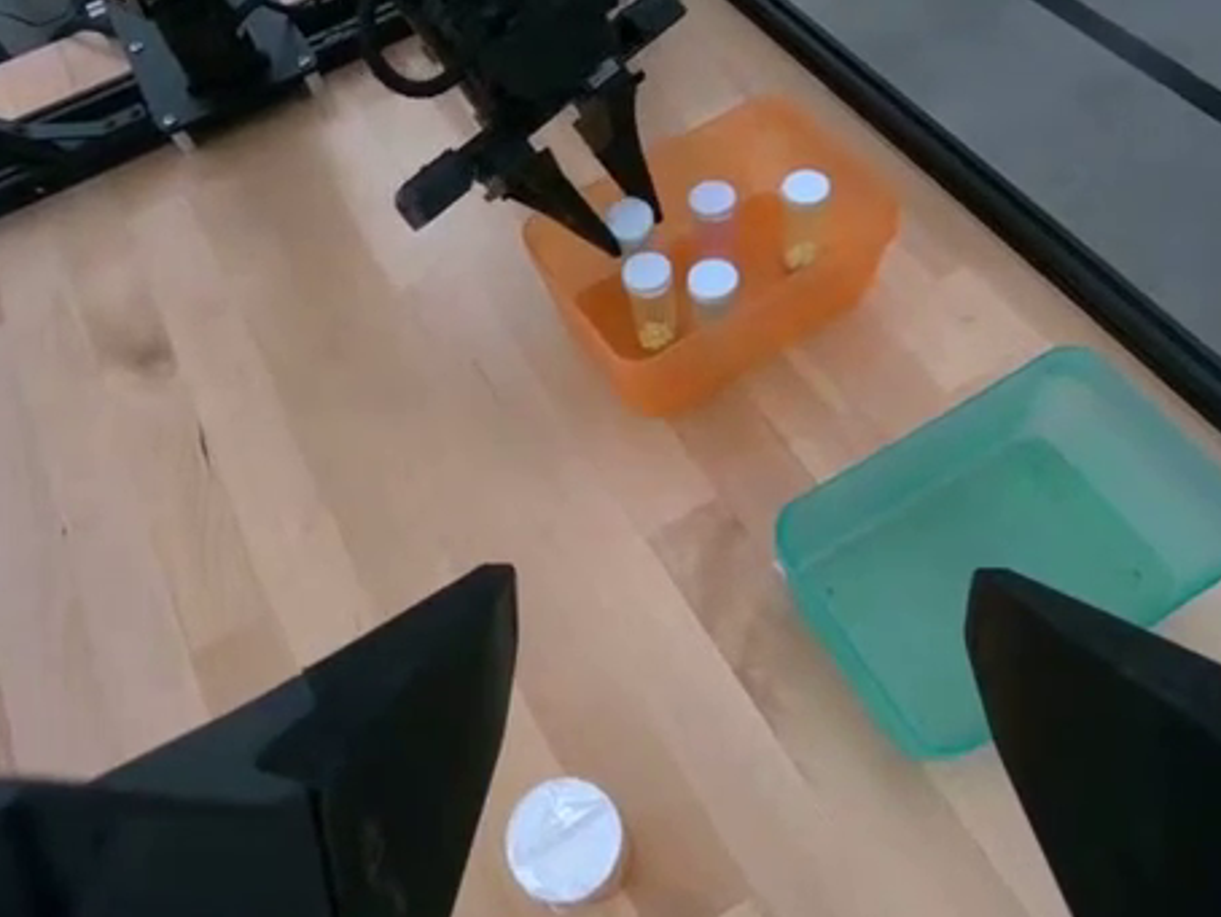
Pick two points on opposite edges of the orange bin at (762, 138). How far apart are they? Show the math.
Real size ≈ 19.6 cm
Edge pixels: (575, 335), (859, 161)
Size in the image = √((859 − 575)² + (335 − 161)²) = 333 px
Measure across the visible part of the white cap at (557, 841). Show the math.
Real size ≈ 4.5 cm
Edge pixels: (506, 841), (622, 841)
Size in the image = 622 − 506 = 116 px
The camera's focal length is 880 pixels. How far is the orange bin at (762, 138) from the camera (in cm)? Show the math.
Distance = focal length × real size / size in the image = 880 × 19.6 / 333 = 51.8 cm
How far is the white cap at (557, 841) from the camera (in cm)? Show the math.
Distance = focal length × real size / size in the image = 880 × 4.5 / 116 = 34.1 cm
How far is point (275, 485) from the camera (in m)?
0.512
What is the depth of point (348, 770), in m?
0.065
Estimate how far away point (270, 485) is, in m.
0.512
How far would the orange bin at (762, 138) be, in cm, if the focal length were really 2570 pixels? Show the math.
Distance = focal length × real size / size in the image = 2570 × 19.6 / 333 = 151.3 cm
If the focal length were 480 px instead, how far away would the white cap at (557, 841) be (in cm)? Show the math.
Distance = focal length × real size / size in the image = 480 × 4.5 / 116 = 18.6 cm
